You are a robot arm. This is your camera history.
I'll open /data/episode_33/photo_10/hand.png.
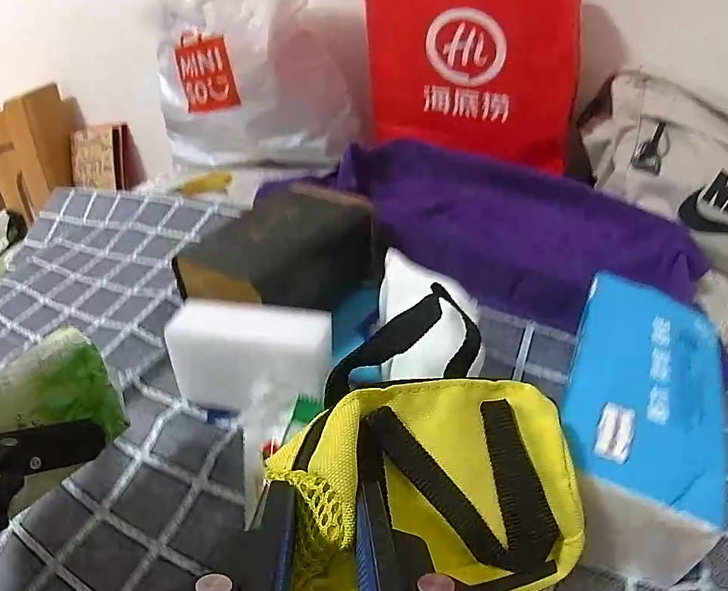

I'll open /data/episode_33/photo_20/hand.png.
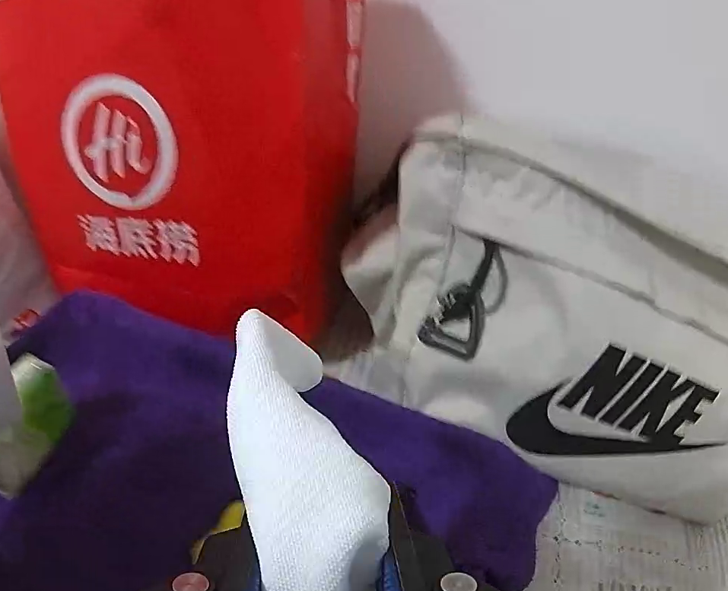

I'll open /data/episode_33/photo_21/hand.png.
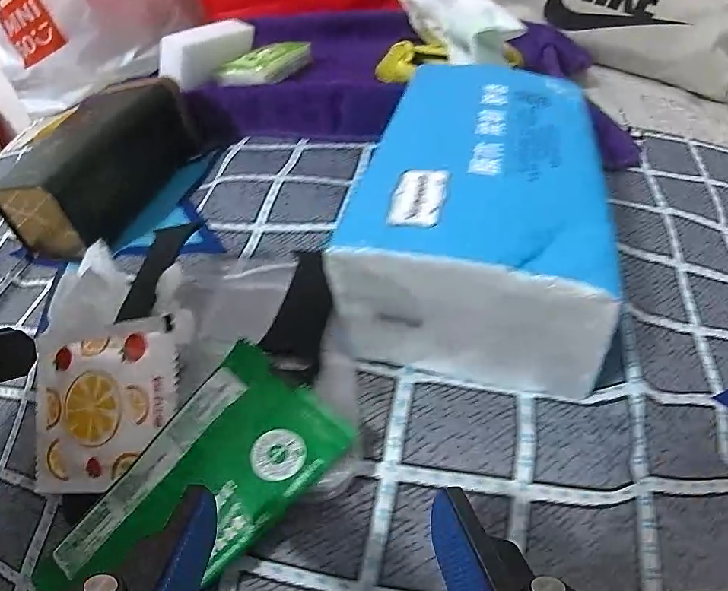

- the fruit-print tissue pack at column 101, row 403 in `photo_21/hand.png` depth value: 15 centimetres
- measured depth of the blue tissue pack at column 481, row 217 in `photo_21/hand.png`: 13 centimetres
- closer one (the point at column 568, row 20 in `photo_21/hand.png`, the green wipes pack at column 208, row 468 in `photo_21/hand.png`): The green wipes pack at column 208, row 468 in `photo_21/hand.png`
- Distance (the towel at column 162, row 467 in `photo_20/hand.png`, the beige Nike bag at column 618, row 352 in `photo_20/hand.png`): 26 centimetres
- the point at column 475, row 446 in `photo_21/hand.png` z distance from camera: 14 centimetres
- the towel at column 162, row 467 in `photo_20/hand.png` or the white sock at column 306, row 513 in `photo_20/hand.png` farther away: The towel
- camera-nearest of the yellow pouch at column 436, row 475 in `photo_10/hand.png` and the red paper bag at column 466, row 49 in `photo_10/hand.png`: The yellow pouch
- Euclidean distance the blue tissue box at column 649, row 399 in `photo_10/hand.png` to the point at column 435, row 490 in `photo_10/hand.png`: 12 centimetres
